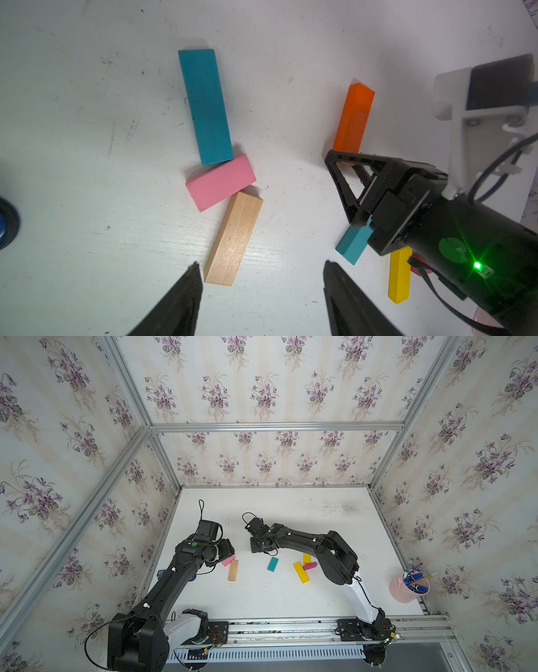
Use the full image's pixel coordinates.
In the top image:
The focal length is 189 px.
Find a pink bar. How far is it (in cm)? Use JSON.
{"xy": [221, 181], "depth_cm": 17.3}
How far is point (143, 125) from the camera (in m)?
0.158
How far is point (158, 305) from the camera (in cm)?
6.8
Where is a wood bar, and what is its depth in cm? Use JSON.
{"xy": [233, 239], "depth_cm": 18.5}
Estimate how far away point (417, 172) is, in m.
0.153
